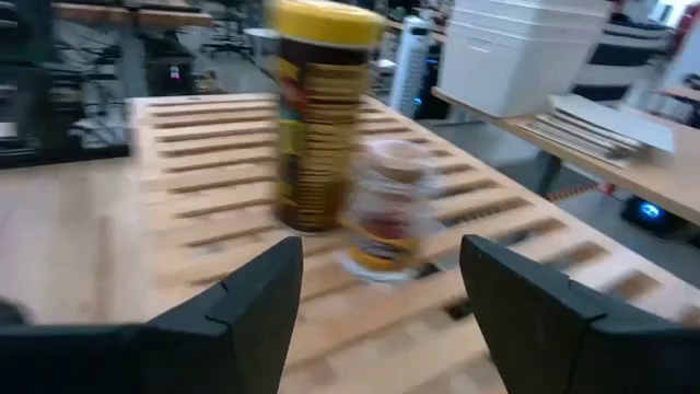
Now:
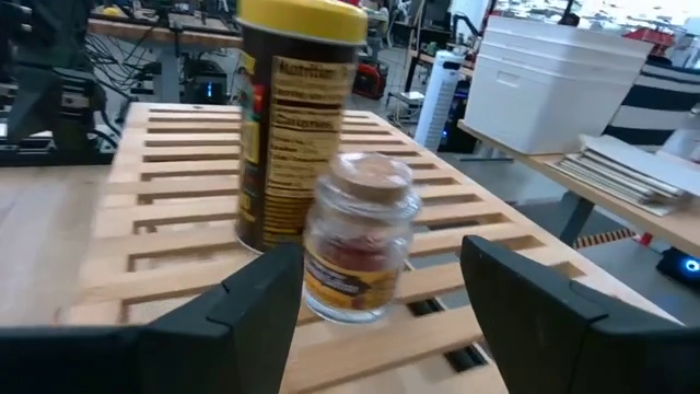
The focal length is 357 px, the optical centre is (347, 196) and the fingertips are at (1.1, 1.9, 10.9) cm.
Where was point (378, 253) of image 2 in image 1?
[407, 223]
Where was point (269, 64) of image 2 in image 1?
[305, 70]
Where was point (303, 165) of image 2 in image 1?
[334, 154]
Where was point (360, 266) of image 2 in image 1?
[393, 235]
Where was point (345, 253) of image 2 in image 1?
[383, 225]
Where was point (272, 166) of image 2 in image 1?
[309, 157]
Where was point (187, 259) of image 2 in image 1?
[238, 243]
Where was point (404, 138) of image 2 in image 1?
[396, 115]
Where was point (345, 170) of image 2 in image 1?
[380, 157]
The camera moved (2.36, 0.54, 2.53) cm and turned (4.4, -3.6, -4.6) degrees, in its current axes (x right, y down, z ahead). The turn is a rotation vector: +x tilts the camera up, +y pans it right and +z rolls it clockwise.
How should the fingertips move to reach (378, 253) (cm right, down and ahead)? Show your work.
In image 1: (407, 223)
Lens distortion: small
With the camera's turn undone = (407, 223) rotated by (-4.4, 3.6, 4.6) degrees = (427, 257)
Shift in x = 427 − 378 = 49 px
Pixels from centre = 427 − 347 = 80 px
Depth = (focal length × move right − pixels from centre × move ahead) ÷ shift = (357 × 2.36 − 80 × 2.53) ÷ 49 = (842.52 − 202.4) ÷ 49 = 640.12 ÷ 49 = 13.1 cm
Right of the camera = (x − centre x) × depth ÷ focal length = (378 − 347) × 13.1 ÷ 357 = 1.1 cm
Down from the camera = (y − centre y) × depth ÷ focal length = (253 − 196) × 13.1 ÷ 357 = 2.1 cm
Offset = (right, down, depth) − fingertips = (1.1, 2.1, 13.1) − (1.1, 1.9, 10.9) = (0.0, 0.2, 2.2) cm
Would closing now pinch that exact spot? no
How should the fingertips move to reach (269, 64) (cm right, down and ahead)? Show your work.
In image 1: (305, 70)
Lens distortion: small
With the camera's turn undone = (305, 70) rotated by (-4.4, 3.6, 4.6) degrees = (337, 99)
Shift in x = 337 − 269 = 68 px
Pixels from centre = 337 − 347 = -10 px
Depth = (focal length × move right − pixels from centre × move ahead) ÷ shift = (357 × 2.36 − (-10) × 2.53) ÷ 68 = (842.52 − (-25.3)) ÷ 68 = 867.82 ÷ 68 = 12.8 cm
Right of the camera = (x − centre x) × depth ÷ focal length = (269 − 347) × 12.8 ÷ 357 = -2.8 cm
Down from the camera = (y − centre y) × depth ÷ focal length = (64 − 196) × 12.8 ÷ 357 = -4.7 cm
Offset = (right, down, depth) − fingertips = (-2.8, -4.7, 12.8) − (1.1, 1.9, 10.9) = (-3.9, -6.6, 1.9) cm
Would closing now pinch that exact spot? no
